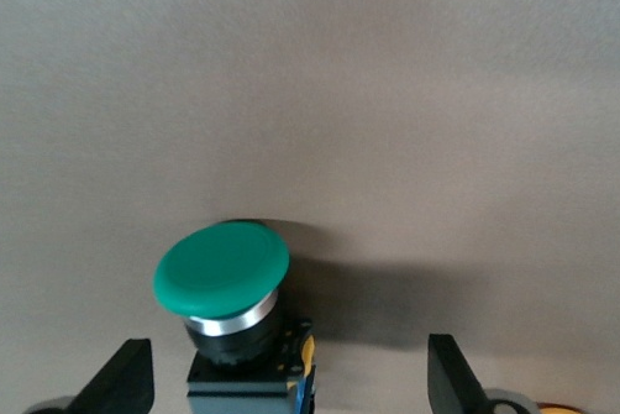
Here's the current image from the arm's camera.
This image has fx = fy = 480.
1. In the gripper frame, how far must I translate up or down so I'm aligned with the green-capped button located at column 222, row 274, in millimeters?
Up 35 mm.
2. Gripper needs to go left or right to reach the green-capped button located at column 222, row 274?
Left.
